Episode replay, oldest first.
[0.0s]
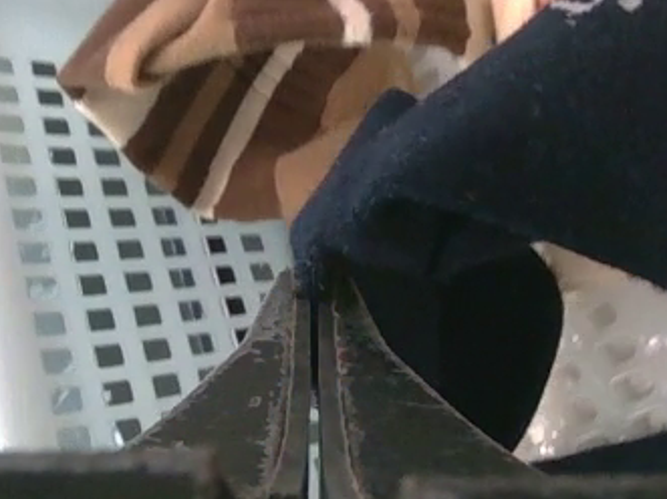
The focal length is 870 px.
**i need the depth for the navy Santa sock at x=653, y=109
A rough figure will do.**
14 cm

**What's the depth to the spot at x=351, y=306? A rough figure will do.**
12 cm

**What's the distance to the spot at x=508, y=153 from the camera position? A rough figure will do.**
13 cm

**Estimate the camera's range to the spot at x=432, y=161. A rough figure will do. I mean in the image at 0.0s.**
13 cm

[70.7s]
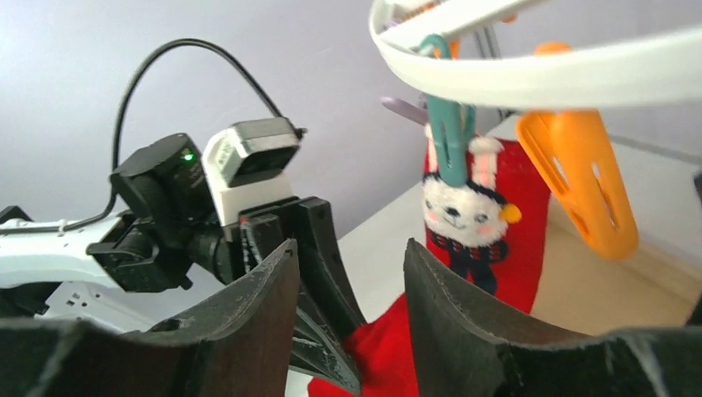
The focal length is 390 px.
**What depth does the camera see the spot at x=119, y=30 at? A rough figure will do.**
62 cm

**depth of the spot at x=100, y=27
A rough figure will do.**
61 cm

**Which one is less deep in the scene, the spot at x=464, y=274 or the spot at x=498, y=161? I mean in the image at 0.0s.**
the spot at x=498, y=161

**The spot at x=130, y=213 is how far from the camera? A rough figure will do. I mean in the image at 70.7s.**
38 cm

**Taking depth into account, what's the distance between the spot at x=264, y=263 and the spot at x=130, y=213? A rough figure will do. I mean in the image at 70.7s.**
32 cm

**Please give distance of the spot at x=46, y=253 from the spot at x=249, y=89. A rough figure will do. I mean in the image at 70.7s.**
44 cm

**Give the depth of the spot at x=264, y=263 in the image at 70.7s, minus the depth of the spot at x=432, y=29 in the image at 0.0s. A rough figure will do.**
-10 cm

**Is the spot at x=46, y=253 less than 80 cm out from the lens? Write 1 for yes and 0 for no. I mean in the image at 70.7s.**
1

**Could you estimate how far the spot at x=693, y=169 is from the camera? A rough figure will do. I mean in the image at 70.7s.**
56 cm

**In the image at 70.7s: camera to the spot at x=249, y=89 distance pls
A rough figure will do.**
72 cm

